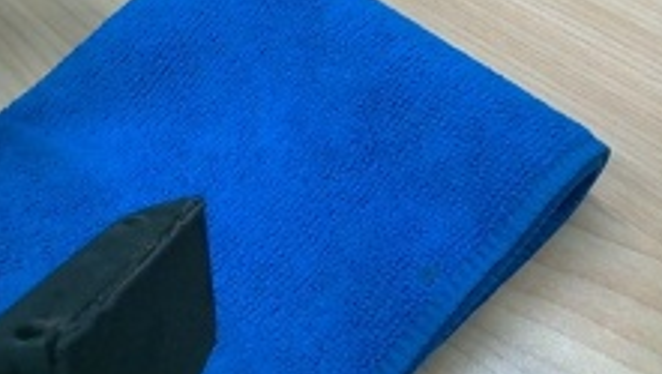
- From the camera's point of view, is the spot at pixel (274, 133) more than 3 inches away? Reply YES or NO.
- YES.
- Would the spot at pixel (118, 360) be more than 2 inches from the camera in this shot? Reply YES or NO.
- YES.
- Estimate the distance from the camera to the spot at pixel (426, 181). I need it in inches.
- 6.2 inches.
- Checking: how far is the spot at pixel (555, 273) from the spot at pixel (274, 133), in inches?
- 3.3 inches.
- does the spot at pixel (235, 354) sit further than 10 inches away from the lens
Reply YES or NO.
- NO.
